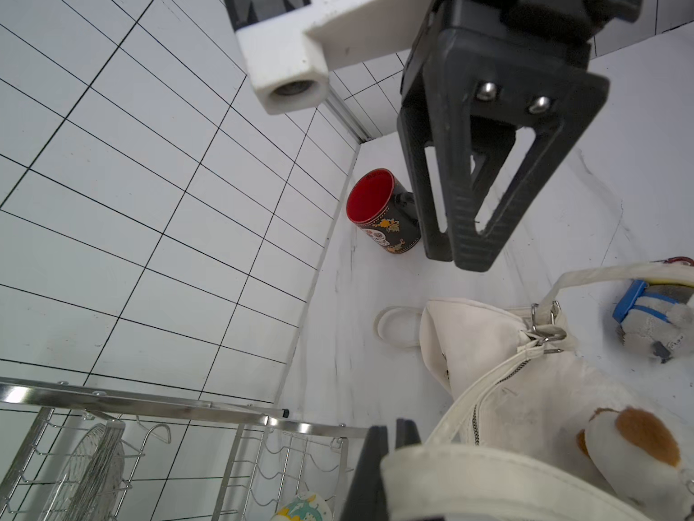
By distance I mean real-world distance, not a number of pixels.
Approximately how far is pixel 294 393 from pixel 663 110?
68.6 centimetres

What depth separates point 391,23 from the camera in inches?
4.30

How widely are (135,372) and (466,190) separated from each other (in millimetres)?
545

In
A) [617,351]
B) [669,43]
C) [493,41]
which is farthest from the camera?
[669,43]

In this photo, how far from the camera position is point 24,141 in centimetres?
43.0

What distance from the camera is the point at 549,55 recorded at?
0.082 meters

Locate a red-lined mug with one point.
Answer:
[382, 207]

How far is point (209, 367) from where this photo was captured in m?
0.560

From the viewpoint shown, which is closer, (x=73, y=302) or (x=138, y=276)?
(x=73, y=302)

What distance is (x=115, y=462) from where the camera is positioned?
261 mm

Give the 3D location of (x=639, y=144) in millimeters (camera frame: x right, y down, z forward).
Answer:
(379, -141, 354)

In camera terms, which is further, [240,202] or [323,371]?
[240,202]

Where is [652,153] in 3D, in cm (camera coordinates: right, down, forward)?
(38.3, -12.6, 34.1)

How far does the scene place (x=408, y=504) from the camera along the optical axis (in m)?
0.061

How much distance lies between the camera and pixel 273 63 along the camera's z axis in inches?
3.97

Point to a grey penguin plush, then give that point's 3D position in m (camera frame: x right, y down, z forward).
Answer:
(664, 320), at (0.280, 0.050, 0.238)

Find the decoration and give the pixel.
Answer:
(626, 447)

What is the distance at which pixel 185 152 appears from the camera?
0.549 m

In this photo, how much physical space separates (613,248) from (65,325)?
69.8 cm

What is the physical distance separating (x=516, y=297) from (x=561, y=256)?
74mm
